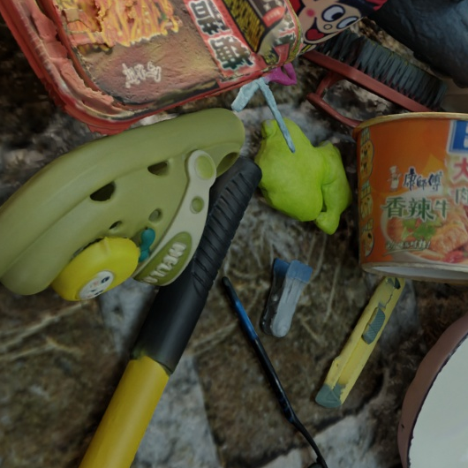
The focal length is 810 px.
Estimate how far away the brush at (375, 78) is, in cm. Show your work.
Edge pixels: (319, 45), (439, 109)
Real size across the line of sight ≈ 11.3 cm
Size in pixels = √((439 - 319)² + (109 - 45)²) = 136 px
Depth = focal length × real size / size in pixels = 810 × 11.3 / 136 = 67.3 cm
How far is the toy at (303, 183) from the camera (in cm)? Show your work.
Edge pixels: (257, 151), (351, 199)
Real size across the line of sight ≈ 7.9 cm
Size in pixels = √((351 - 257)² + (199 - 151)²) = 106 px
Depth = focal length × real size / size in pixels = 810 × 7.9 / 106 = 60.4 cm
